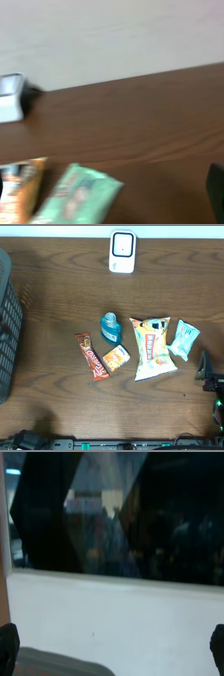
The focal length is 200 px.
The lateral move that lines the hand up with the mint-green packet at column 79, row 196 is 3 cm to the left.
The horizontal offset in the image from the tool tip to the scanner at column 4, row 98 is 23 cm to the left.
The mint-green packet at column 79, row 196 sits 25 cm from the camera.
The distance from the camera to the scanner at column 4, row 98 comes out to 47 cm.
